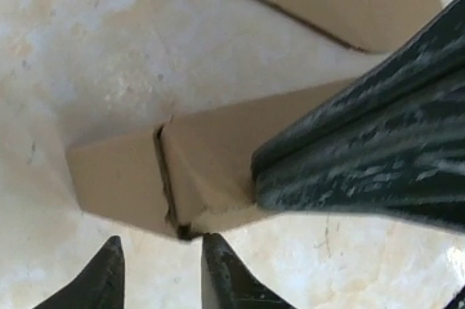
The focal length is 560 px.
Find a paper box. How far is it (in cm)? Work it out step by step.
Location: (162, 178)
Endpoints: (206, 110), (234, 227)
Apparent size = sqrt((234 - 206)^2 + (227 - 110)^2) = 120 px
Physical size ≈ 3.1 cm
Distance = focal length * physical size / apparent size = 560 * 3.1 / 120 = 14.5 cm
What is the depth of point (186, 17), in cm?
28.9
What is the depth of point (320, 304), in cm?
31.8
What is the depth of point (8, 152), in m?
0.26
